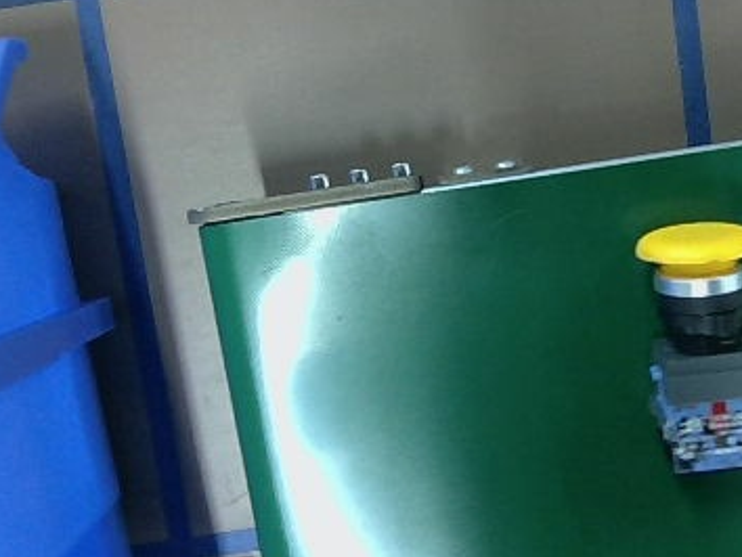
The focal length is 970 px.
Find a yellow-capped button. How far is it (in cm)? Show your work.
Location: (707, 246)
Opposite edges: (697, 223), (697, 277)
Apparent span = 277 - 223 = 54 px
True span ≈ 1.9 cm
Depth = focal length * true span / apparent span = 970 * 1.9 / 54 = 34.1 cm
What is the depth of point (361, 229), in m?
0.333
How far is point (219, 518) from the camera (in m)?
0.416
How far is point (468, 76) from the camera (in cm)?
39.8
